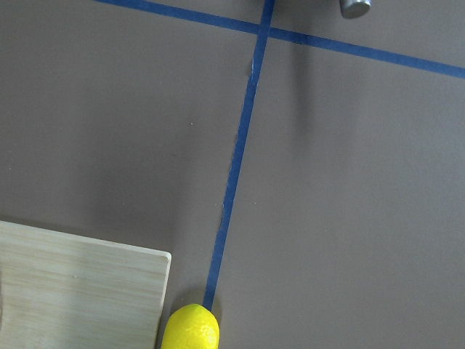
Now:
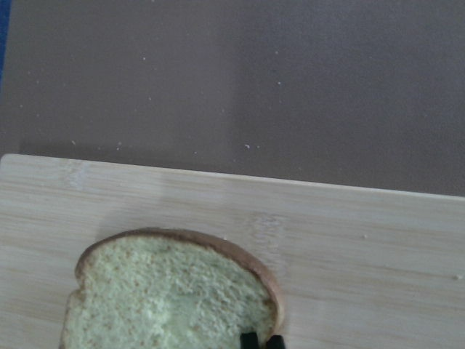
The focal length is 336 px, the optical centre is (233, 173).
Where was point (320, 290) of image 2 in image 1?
[18, 278]
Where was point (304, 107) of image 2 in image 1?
[25, 182]
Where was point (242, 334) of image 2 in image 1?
out of view
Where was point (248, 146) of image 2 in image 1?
out of view
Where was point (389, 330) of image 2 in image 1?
[49, 297]
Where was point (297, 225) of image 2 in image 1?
[9, 245]
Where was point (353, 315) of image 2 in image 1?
[33, 290]
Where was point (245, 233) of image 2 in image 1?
out of view
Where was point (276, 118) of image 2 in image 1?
[10, 185]
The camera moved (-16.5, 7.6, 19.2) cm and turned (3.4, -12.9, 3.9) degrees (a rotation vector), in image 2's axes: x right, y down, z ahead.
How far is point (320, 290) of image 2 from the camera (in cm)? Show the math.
Same point in image 1: (18, 278)
Lens distortion: small
With the camera's turn undone = (18, 278) rotated by (-3.4, 12.9, -3.9) degrees = (117, 299)
Disparity in x = 117 − 320 = -203 px
Pixels from centre = 117 − 233 = -116 px
Depth = (focal length × move right − pixels from centre × move ahead) ÷ disparity = (336 × (-16.5) − (-116) × 19.2) ÷ (-203) = (-5544 − (-2227.2)) ÷ (-203) = -3316.8 ÷ (-203) = 16.3 cm
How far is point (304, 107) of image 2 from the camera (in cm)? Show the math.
Same point in image 1: (25, 182)
Lens distortion: small
With the camera's turn undone = (25, 182) rotated by (-3.4, 12.9, -3.9) degrees = (119, 210)
Disparity in x = 119 − 304 = -185 px
Pixels from centre = 119 − 233 = -114 px
Depth = (focal length × move right − pixels from centre × move ahead) ÷ disparity = (336 × (-16.5) − (-114) × 19.2) ÷ (-185) = (-5544 − (-2188.8)) ÷ (-185) = -3355.2 ÷ (-185) = 18.1 cm
